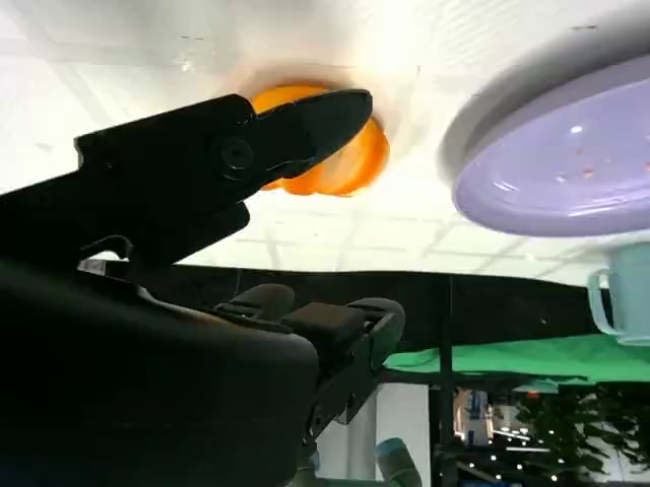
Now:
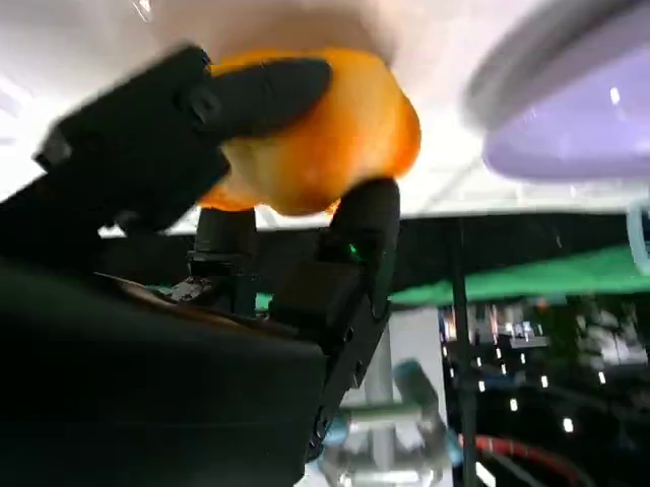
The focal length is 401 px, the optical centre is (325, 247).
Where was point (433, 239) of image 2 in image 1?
[424, 307]
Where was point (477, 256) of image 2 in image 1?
[466, 327]
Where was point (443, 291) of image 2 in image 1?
[431, 358]
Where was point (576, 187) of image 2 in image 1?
[546, 255]
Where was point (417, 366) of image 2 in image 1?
[403, 445]
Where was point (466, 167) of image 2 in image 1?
[448, 221]
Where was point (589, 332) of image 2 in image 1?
[588, 442]
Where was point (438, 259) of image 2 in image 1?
[428, 326]
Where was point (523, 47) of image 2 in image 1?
[477, 116]
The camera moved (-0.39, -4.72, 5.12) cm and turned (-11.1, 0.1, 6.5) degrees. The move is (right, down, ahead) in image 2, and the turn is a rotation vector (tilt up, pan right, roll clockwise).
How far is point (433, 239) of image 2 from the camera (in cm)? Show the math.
In image 1: (424, 307)
Lens distortion: small
Without the rotation = (424, 307) rotated by (11.1, -0.1, -6.5) degrees = (424, 218)
Parallax in y = 218 - 239 = -21 px
Pixels from centre = 218 - 247 = -29 px
Depth = (focal length * move down - pixels from centre * move ahead) / parallax = (401 * (-4.72) - (-29) * 5.12) / (-21) = (-1892.72 - (-148.48)) / (-21) = -1744.24 / (-21) = 83.1 cm
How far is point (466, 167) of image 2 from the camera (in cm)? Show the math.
In image 1: (448, 221)
Lens distortion: small
Without the rotation = (448, 221) rotated by (11.1, -0.1, -6.5) degrees = (443, 127)
Parallax in y = 127 - 167 = -40 px
Pixels from centre = 127 - 247 = -120 px
Depth = (focal length * move down - pixels from centre * move ahead) / parallax = (401 * (-4.72) - (-120) * 5.12) / (-40) = (-1892.72 - (-614.4)) / (-40) = -1278.32 / (-40) = 32.0 cm
